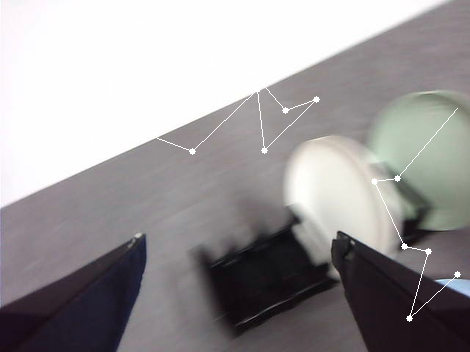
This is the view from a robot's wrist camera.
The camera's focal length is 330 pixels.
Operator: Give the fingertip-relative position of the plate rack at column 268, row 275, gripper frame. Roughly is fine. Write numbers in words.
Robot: four centimetres right, then twenty-five centimetres down, then thirty-one centimetres forward
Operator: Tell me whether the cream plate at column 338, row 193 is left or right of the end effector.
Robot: right
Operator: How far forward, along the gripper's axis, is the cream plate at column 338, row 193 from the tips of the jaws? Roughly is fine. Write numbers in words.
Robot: thirty-three centimetres
